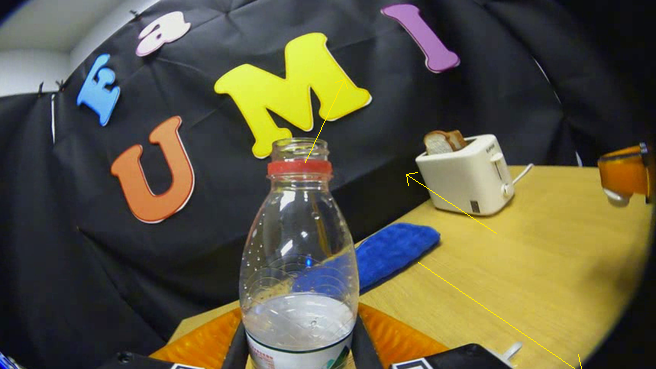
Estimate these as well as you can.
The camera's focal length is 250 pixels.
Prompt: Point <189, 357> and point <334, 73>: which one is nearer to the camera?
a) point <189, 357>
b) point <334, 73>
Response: a)

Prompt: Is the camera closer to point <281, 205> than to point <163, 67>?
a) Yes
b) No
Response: a)

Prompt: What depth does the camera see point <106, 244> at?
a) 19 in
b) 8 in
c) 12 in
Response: a)

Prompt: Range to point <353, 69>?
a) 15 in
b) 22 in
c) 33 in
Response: b)

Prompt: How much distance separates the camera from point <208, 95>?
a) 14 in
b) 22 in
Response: b)

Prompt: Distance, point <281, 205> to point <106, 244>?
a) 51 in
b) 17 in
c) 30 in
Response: c)

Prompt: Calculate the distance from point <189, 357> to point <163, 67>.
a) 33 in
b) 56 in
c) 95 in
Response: a)

